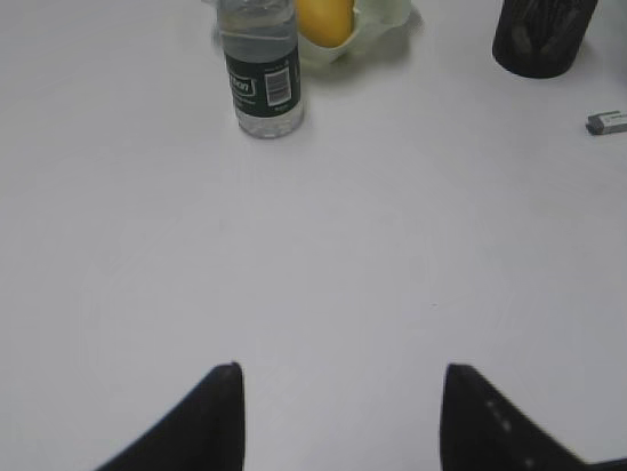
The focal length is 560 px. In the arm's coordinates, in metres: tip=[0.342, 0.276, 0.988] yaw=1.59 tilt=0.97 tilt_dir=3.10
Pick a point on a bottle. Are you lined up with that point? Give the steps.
Bottle: pixel (258, 33)
Going straight down, the gripper lands: below the image
Error right in the image ≈ -0.047 m
Error up in the image ≈ 0.311 m
Image right, in the arm's axes = (cos(yaw), sin(yaw)) = (cos(1.59), sin(1.59)) = (-0.019, 1.000)
Image up, in the arm's axes = (-sin(yaw), cos(yaw)) = (-1.000, -0.019)
Move = error right * image right + error up * image up = -0.047 * (-0.019, 1.000) + 0.311 * (-1.000, -0.019) = (-0.310, -0.053) m
Goal = tip + move = (0.342, 0.276) + (-0.310, -0.053) = (0.032, 0.223) m
Length of the move = sqrt((-0.310)^2 + (-0.053)^2) = 0.314 m
Lined up (within 0.02 m)? 0.314 >= 0.02, so no
